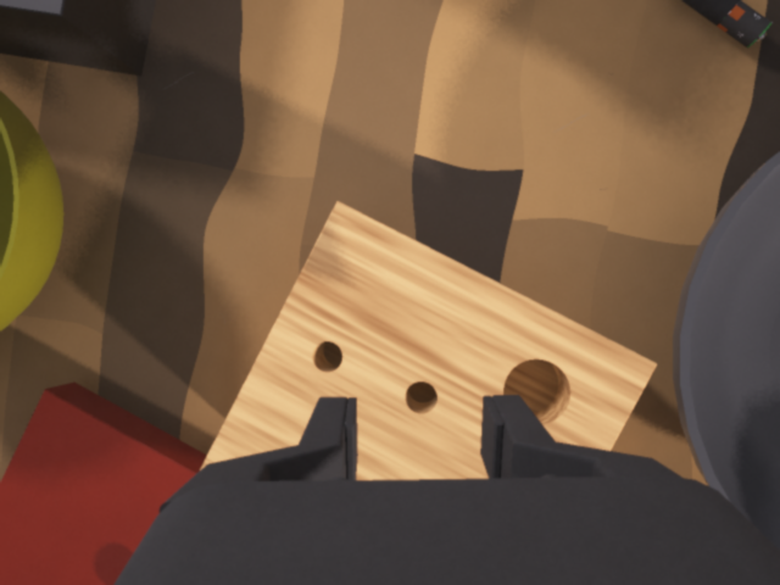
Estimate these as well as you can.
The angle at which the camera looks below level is 85 degrees.
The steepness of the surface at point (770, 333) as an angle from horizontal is 2 degrees.
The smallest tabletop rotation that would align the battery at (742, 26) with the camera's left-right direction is 39 degrees.
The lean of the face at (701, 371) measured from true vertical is 52 degrees.
